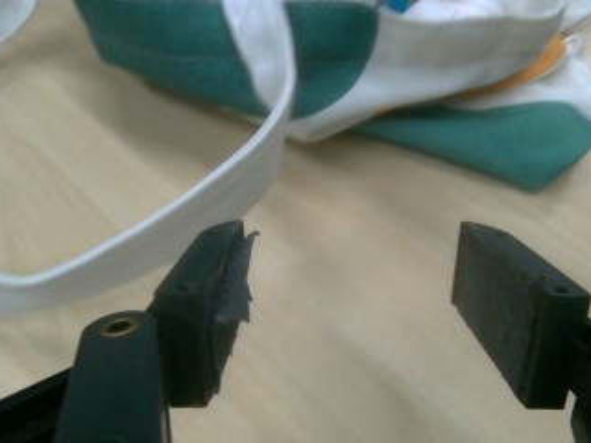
deeper object, pixel x=370, y=71 vs pixel x=508, y=272 - Pixel x=370, y=71
nearer to lens (pixel x=346, y=309 / pixel x=189, y=397) - Pixel x=189, y=397
camera depth of pixel x=327, y=194 - 0.194 m
real distance pixel x=370, y=71 to pixel x=189, y=397 - 0.161 m
depth at pixel x=580, y=189 - 0.187 m
point-to-point distance pixel x=346, y=309–pixel x=508, y=272 - 0.088 m
pixel x=0, y=76 z distance from camera - 0.263 m
